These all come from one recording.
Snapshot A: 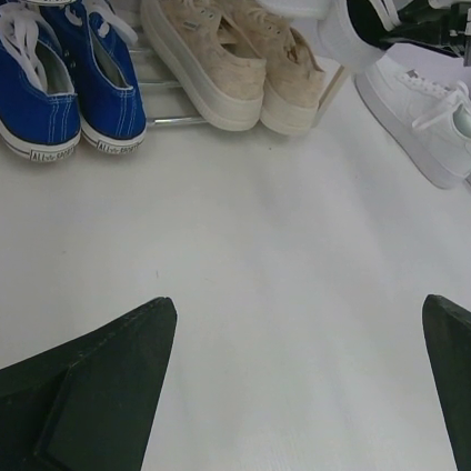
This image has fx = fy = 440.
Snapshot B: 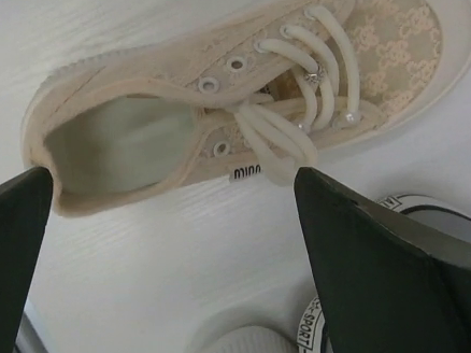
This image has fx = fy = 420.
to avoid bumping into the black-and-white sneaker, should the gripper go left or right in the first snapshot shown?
left

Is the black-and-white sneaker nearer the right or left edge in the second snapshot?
right

